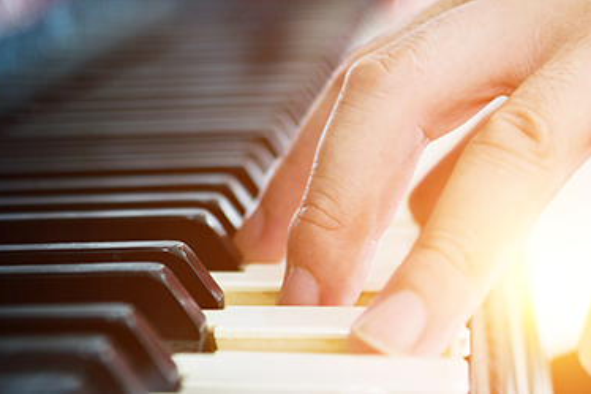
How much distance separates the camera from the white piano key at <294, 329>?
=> 22.0 centimetres
